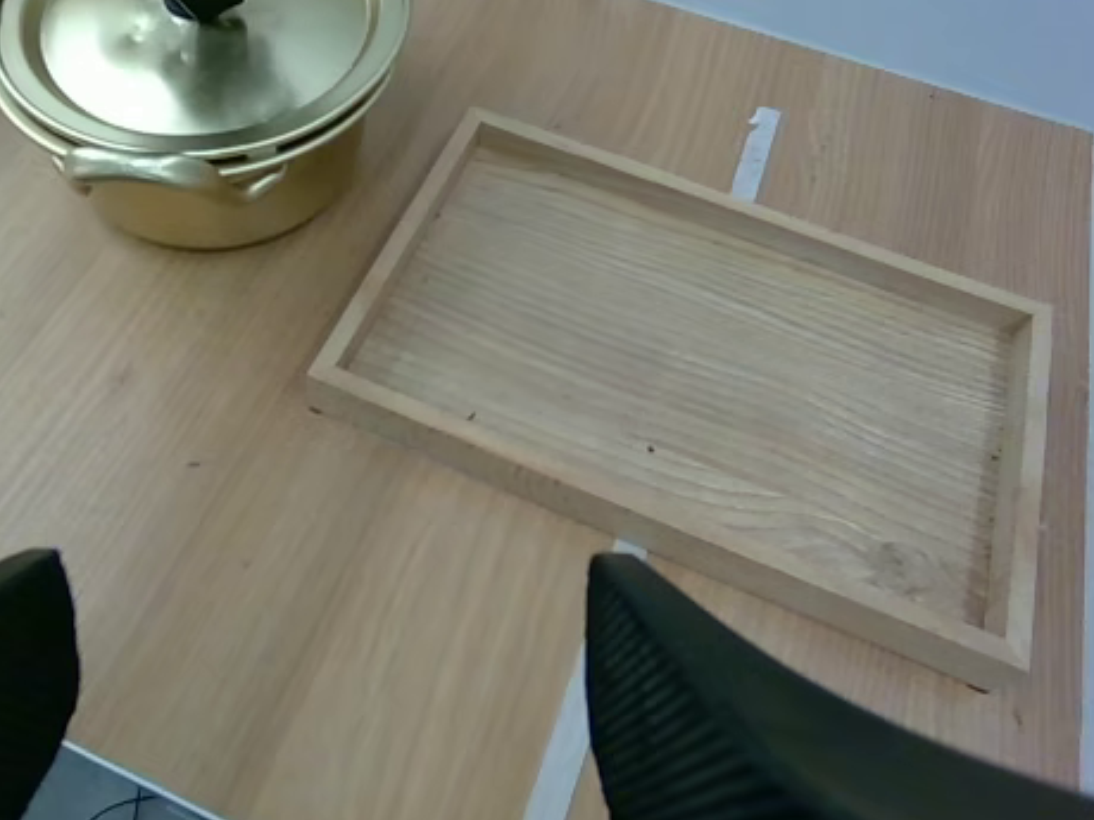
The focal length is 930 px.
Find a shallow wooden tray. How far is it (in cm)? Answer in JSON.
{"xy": [702, 371], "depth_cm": 36.7}
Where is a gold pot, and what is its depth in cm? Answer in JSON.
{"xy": [203, 177], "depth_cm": 31.2}
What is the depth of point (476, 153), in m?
0.424
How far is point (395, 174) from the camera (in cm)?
42.8
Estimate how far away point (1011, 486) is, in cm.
33.5
